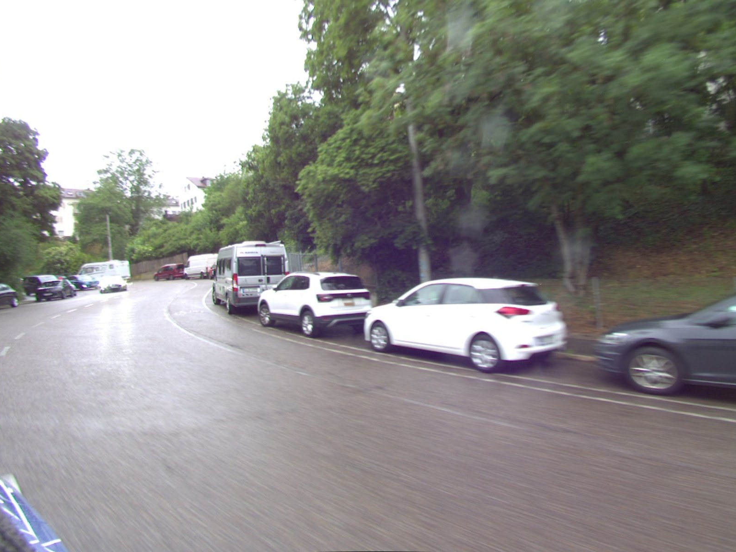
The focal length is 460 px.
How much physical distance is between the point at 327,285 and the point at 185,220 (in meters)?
69.5

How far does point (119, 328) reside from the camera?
14106mm

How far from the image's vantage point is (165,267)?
5653 centimetres

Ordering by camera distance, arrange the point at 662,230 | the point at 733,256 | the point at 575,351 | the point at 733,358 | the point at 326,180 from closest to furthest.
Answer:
the point at 733,358, the point at 575,351, the point at 326,180, the point at 733,256, the point at 662,230

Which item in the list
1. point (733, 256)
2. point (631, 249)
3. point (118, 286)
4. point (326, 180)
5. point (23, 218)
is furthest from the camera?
point (118, 286)

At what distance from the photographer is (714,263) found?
1366 cm

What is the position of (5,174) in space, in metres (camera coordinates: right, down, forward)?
(-27.78, -7.58, 35.79)

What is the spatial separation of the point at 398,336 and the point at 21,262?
115 feet

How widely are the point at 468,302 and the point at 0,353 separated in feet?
31.4

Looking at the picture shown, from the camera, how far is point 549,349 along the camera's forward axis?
23.1ft

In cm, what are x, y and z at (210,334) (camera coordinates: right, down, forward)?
(-415, 151, 1220)

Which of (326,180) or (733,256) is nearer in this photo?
(326,180)

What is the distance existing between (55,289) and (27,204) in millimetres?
7656

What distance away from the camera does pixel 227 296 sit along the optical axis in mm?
17364

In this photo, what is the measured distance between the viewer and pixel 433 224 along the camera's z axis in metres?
14.9

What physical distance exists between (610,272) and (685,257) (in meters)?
2.29

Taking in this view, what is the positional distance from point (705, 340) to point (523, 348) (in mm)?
2264

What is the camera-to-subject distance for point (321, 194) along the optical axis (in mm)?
12777

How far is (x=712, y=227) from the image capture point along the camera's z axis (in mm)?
16023

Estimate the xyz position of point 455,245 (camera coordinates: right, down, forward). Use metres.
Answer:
(3.80, -1.27, 19.89)

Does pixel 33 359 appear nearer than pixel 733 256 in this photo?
Yes

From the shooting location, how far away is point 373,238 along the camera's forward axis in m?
13.7
